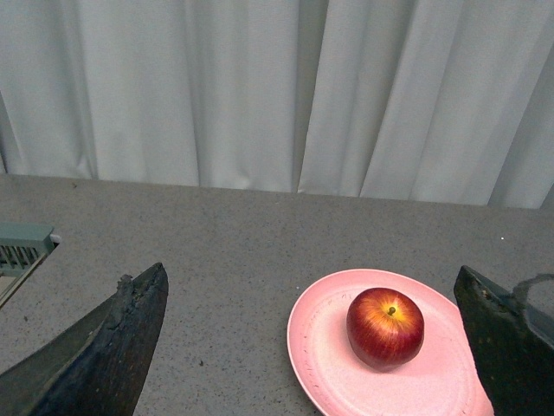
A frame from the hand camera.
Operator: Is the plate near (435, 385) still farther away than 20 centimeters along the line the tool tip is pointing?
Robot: no
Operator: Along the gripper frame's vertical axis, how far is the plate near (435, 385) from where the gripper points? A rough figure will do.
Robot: Move 27 centimeters down.
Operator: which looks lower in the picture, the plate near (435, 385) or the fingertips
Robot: In the picture, the plate near (435, 385) appears lower than the fingertips.
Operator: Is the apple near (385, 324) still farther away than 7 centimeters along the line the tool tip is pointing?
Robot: yes
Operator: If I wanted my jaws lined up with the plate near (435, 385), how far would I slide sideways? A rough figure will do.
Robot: Best guess: 16 centimeters to the right.
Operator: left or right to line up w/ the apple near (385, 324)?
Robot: Easy: right.
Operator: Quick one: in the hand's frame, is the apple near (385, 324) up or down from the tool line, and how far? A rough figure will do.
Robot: It's 20 centimeters down in the gripper's frame.
